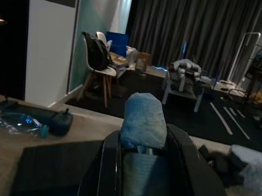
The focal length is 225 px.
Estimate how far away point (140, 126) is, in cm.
9.5
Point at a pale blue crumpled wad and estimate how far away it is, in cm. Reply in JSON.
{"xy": [141, 122], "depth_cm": 9.7}
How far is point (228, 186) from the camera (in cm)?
39.5
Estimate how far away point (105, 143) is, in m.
0.088
